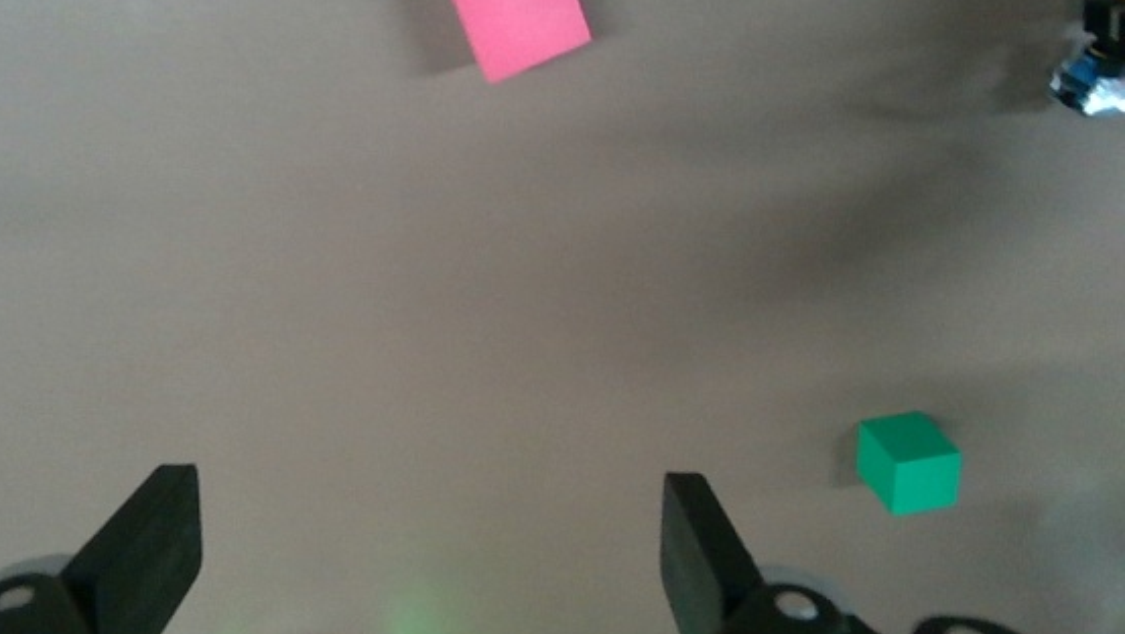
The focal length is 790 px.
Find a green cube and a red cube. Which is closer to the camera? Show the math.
Green cube: at (910, 460), depth ≈ 56.4 cm
Red cube: at (520, 5), depth ≈ 40.5 cm
Compare the depths: 40.5 < 56.4
Closer: red cube
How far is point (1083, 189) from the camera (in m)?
0.54
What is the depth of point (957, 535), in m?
0.66
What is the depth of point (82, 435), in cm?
54.0
